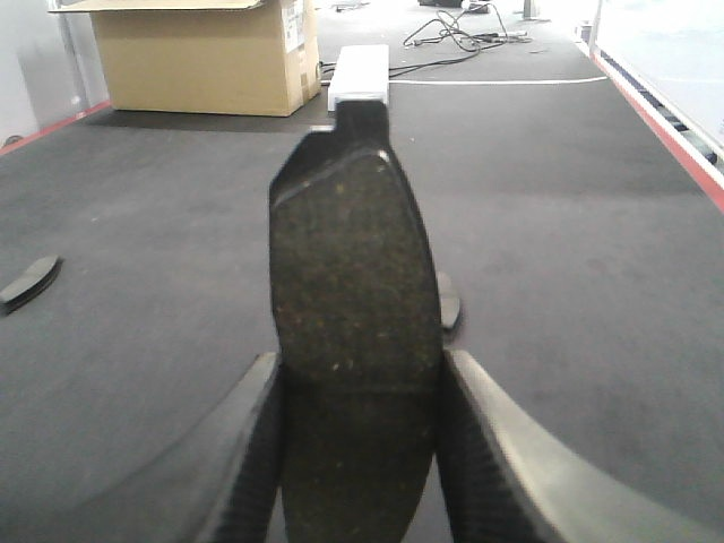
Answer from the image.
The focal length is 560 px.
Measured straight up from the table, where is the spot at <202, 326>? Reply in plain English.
It's 0.0 cm up.
